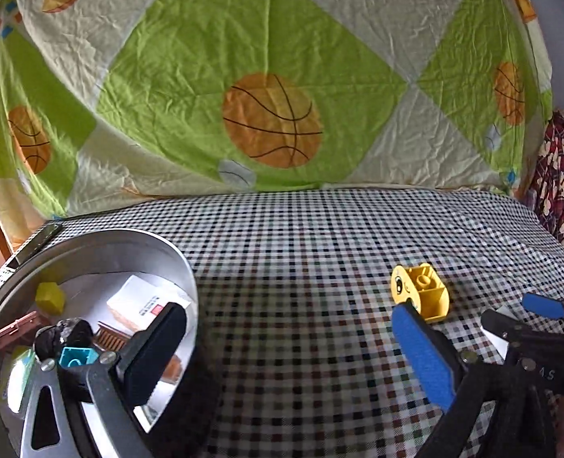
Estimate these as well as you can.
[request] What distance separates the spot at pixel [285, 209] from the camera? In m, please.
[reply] 0.384
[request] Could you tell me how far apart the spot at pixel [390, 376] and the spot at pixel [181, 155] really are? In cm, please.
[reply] 41.8
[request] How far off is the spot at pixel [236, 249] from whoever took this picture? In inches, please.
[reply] 11.9
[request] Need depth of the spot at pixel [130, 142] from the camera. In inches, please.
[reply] 14.1
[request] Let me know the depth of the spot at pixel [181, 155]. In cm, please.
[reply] 38.4
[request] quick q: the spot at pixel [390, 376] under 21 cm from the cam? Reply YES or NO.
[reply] YES
